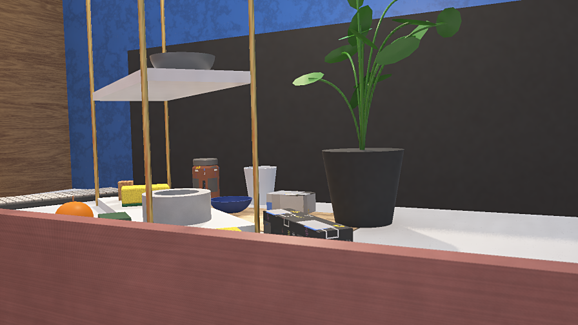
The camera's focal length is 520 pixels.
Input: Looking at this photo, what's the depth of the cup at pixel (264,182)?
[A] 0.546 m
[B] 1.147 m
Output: B
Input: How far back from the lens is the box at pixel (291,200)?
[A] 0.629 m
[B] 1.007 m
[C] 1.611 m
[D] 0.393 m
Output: B
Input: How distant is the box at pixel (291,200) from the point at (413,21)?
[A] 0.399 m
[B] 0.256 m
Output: A
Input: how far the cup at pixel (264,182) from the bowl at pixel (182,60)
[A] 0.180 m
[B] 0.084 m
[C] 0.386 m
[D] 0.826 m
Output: C
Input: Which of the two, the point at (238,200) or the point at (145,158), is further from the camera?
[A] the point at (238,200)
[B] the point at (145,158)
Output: A
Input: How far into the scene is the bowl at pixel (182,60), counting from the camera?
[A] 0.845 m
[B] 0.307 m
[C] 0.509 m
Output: A
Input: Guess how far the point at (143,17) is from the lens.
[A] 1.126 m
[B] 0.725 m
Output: B
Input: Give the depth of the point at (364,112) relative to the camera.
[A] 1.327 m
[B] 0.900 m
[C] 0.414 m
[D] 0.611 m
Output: B
